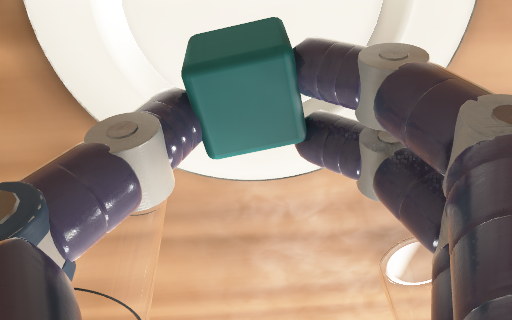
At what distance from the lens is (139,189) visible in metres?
0.100

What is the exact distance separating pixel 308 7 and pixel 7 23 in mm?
187

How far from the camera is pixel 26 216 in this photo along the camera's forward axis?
79 millimetres

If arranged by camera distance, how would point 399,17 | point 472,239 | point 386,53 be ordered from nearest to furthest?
1. point 472,239
2. point 386,53
3. point 399,17

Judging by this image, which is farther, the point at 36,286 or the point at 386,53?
the point at 386,53

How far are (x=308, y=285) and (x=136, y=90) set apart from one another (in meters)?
0.259

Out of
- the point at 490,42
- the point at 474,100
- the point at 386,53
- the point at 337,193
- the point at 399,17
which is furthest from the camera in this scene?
the point at 337,193

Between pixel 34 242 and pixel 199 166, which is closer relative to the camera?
pixel 34 242

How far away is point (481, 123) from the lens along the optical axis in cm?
7.3

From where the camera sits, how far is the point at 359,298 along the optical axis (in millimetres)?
441

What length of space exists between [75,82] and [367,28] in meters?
0.188

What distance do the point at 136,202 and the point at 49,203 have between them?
0.066ft

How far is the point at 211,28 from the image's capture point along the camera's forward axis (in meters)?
0.268

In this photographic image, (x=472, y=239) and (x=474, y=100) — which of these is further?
(x=474, y=100)

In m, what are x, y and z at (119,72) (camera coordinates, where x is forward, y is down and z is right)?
(0.273, -0.056, -0.087)

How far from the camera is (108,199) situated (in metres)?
0.093

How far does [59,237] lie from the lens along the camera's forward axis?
3.36 inches

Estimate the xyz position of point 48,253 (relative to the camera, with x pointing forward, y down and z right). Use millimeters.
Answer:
(84, 18, -41)

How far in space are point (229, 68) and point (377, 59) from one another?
0.036 metres

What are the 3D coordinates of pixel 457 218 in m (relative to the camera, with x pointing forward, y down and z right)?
(0.064, 0.009, 0.030)

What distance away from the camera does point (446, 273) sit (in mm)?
81

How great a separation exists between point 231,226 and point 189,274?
0.075 m

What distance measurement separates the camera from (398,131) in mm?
92
